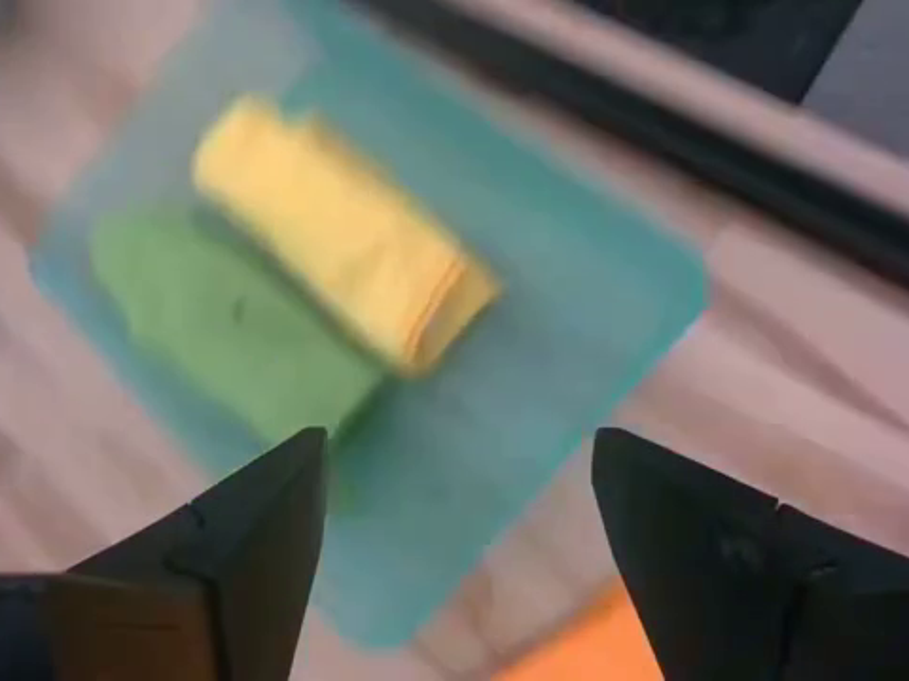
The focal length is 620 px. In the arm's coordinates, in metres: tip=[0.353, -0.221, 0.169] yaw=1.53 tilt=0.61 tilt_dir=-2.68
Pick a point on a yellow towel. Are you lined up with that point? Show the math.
Yellow towel: pixel (358, 243)
Going straight down, the gripper lands at: (549, 449)
Gap right in the picture ≈ -0.073 m
Gap up in the picture ≈ 0.087 m
Picture right, in the arm's axes = (cos(yaw), sin(yaw)) = (cos(1.53), sin(1.53)) = (0.041, 0.999)
Picture up, in the arm's axes = (-sin(yaw), cos(yaw)) = (-0.999, 0.041)
Move = gap right · picture right + gap up · picture up = -0.073 · (0.041, 0.999) + 0.087 · (-0.999, 0.041) = (-0.090, -0.069) m
Goal = tip + move = (0.353, -0.221) + (-0.090, -0.069) = (0.263, -0.290) m
Length of the move = √((-0.090)² + (-0.069)²) = 0.113 m
Lined up (within 0.02 m)? 0.113 ≥ 0.02, so no
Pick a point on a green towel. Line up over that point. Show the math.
Green towel: pixel (216, 314)
Going straight down, the gripper lands at: (549, 449)
Gap right in the picture ≈ -0.143 m
Gap up in the picture ≈ 0.060 m
Picture right, in the arm's axes = (cos(yaw), sin(yaw)) = (cos(1.53), sin(1.53)) = (0.041, 0.999)
Picture up, in the arm's axes = (-sin(yaw), cos(yaw)) = (-0.999, 0.041)
Move = gap right · picture right + gap up · picture up = -0.143 · (0.041, 0.999) + 0.060 · (-0.999, 0.041) = (-0.066, -0.140) m
Goal = tip + move = (0.353, -0.221) + (-0.066, -0.140) = (0.287, -0.361) m
Length of the move = √((-0.066)² + (-0.140)²) = 0.155 m
Already lined up (within 0.02 m)? 0.155 ≥ 0.02, so no
